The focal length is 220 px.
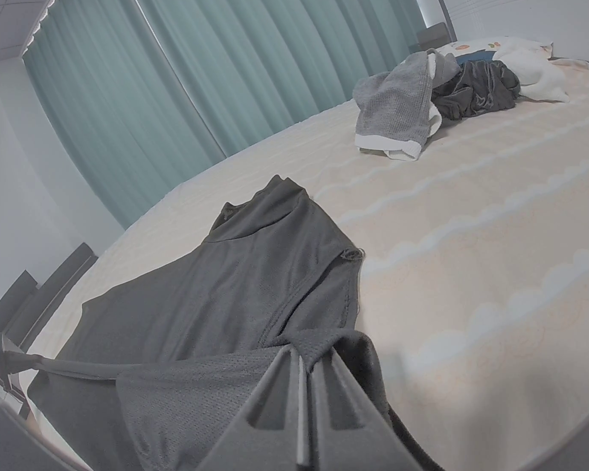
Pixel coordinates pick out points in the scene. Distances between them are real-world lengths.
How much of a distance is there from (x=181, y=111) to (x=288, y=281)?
71.96 inches

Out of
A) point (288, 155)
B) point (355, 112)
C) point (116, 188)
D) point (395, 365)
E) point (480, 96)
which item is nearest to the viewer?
point (395, 365)

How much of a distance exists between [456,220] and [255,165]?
610mm

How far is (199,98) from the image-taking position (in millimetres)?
1390

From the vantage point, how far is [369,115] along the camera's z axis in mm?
318

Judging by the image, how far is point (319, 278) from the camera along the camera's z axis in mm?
173

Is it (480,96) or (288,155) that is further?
(288,155)

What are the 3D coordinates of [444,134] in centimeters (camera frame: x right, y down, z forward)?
(22.7, -15.2, 27.5)

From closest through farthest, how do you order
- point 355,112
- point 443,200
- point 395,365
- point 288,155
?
point 395,365, point 443,200, point 288,155, point 355,112

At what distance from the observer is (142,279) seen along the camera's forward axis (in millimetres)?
354

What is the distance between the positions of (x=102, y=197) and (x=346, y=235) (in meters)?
2.829

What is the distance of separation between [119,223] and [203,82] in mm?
1874

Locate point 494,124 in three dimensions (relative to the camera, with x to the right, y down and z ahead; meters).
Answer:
(0.299, -0.164, 0.233)

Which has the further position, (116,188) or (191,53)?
(116,188)

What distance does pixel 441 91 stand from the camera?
0.291 m

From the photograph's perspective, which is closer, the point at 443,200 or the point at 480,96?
the point at 443,200

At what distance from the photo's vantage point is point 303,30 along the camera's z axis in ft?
3.577

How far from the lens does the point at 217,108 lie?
143.7 centimetres

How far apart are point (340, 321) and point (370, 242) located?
0.079m

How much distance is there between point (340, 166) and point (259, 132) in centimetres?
140.0

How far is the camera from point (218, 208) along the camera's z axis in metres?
0.481

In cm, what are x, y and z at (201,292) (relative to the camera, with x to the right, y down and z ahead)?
(-10.2, 6.2, 22.9)

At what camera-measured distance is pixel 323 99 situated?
1.368m
